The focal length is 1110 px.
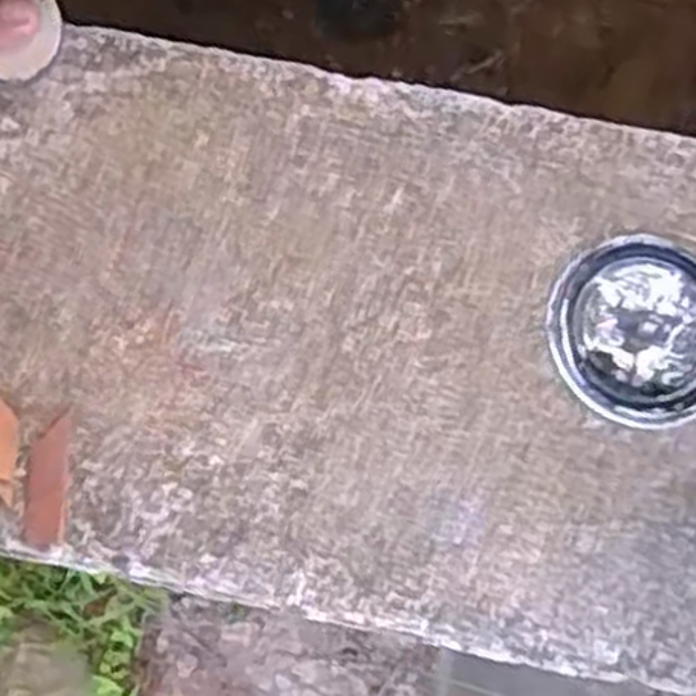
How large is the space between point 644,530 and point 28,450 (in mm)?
329

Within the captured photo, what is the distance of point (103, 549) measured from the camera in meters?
0.58

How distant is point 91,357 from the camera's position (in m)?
0.59

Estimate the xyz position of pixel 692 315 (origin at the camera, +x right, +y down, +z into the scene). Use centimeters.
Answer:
(18.8, -1.9, 62.9)

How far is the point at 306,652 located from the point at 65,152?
705 mm

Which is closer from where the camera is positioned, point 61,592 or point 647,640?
point 647,640

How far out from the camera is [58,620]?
1.11 metres

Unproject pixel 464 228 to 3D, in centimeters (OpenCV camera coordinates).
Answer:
(6.4, -6.7, 62.3)

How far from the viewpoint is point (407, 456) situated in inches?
23.77

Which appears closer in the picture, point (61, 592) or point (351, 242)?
point (351, 242)

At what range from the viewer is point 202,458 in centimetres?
59.2

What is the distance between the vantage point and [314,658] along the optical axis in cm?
116.0

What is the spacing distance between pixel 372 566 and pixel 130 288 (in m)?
0.20

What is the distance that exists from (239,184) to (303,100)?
6.2 cm

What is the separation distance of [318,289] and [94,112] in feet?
0.53

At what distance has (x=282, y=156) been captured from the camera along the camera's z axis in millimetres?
616

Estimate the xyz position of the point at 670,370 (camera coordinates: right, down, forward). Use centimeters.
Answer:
(17.4, 1.1, 62.2)

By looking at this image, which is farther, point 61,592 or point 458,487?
point 61,592

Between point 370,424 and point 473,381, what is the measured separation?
6.1 cm

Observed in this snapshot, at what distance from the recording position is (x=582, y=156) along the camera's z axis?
0.64 meters

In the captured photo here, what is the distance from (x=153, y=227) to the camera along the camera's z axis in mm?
604
